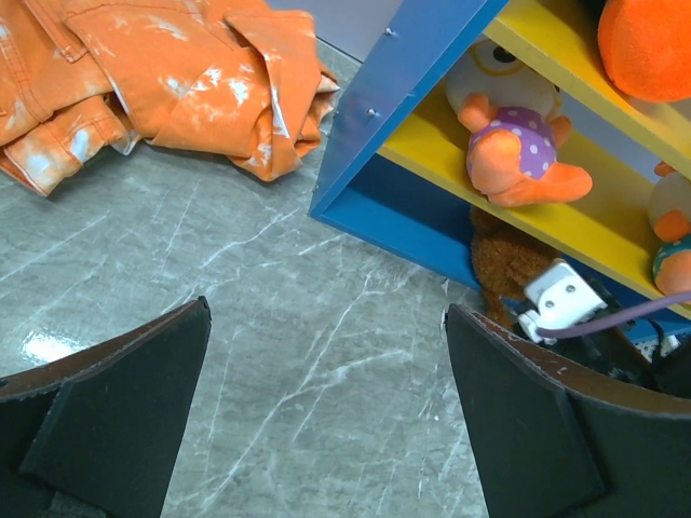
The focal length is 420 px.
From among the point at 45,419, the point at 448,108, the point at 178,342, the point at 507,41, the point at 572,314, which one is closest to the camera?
the point at 45,419

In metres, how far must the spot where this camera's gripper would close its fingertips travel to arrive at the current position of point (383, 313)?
0.330

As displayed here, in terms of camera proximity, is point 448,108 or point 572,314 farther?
point 448,108

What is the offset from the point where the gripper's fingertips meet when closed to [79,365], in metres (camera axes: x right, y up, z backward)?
(-0.050, -0.004, 0.061)

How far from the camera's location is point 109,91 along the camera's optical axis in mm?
354

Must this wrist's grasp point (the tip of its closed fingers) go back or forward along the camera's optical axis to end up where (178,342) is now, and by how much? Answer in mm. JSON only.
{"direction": "back", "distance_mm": 26}

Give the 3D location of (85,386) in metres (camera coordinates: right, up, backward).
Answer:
(-0.049, -0.024, -0.079)

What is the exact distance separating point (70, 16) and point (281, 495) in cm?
43.9

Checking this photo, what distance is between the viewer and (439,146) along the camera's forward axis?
401mm

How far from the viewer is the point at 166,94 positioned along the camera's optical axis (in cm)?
37.8

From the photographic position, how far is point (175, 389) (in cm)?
12.0

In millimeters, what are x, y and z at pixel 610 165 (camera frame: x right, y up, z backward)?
(354, 128, -556)

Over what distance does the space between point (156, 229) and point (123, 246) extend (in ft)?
0.107

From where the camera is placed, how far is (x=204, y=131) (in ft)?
1.293

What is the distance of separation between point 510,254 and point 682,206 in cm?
20.1

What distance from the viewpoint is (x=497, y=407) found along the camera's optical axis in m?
0.100

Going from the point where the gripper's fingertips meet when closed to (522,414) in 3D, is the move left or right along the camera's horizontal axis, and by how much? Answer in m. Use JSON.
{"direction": "right", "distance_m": 0.042}

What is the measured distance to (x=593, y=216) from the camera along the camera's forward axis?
1.589 ft

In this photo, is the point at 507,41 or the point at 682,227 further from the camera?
the point at 682,227

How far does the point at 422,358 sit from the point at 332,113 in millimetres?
329

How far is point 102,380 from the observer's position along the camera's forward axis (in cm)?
8.4

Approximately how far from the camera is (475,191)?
39.9 cm

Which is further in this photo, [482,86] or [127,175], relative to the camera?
[127,175]

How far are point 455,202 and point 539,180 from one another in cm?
22.2

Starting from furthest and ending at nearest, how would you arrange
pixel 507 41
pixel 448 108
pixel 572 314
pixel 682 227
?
1. pixel 682 227
2. pixel 448 108
3. pixel 572 314
4. pixel 507 41

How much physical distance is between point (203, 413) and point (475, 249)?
35.2cm

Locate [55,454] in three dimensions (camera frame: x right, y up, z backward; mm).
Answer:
(-49, -33, -71)
